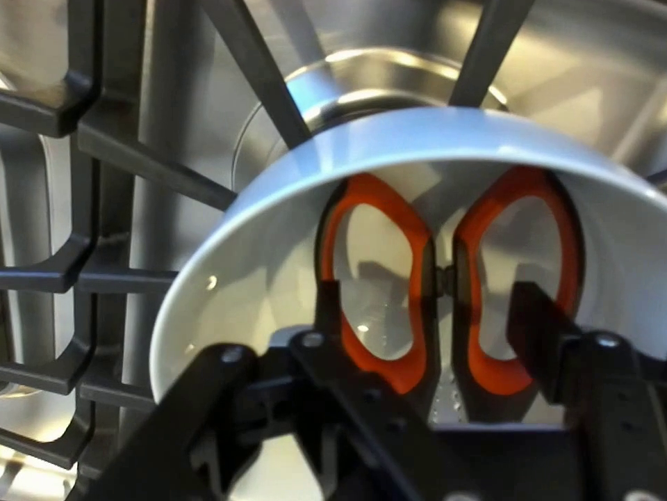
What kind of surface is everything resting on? It is a shiny metal stovetop with black grates.
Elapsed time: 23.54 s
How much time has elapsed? 23.54 s
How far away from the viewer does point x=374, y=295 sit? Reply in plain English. The picture puts point x=374, y=295 at a depth of 21.1cm.
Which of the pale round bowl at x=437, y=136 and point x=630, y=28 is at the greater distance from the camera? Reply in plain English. Of the pale round bowl at x=437, y=136 and point x=630, y=28, the one with the larger depth is point x=630, y=28.
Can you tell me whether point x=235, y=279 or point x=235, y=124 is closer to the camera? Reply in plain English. Of point x=235, y=279 and point x=235, y=124, the lower depth value goes to point x=235, y=279.
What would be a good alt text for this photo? A pair of scissors with red-orange and black handles lies in a white bowl on a stove, seen past a black gripper.
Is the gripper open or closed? The gripper looks open, with a gap between its two sides.
